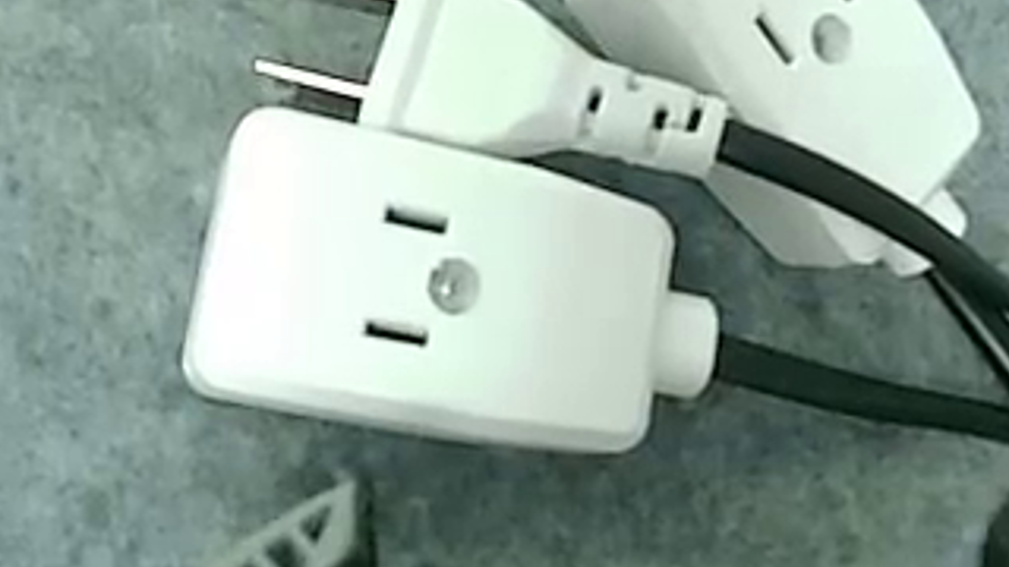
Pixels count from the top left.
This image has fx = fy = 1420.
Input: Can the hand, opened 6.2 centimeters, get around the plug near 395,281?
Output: Yes.
